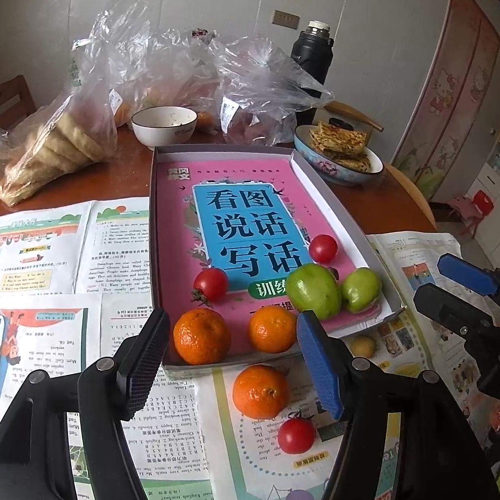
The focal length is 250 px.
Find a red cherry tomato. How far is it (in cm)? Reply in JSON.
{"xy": [296, 434], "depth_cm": 13.6}
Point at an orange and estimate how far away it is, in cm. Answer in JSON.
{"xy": [201, 333], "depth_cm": 15.9}
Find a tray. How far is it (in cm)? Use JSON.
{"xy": [253, 201], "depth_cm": 32.3}
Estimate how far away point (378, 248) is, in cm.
31.7
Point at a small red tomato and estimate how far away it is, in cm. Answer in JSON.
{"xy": [323, 247], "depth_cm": 25.0}
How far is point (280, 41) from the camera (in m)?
0.816
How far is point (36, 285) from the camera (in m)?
0.201
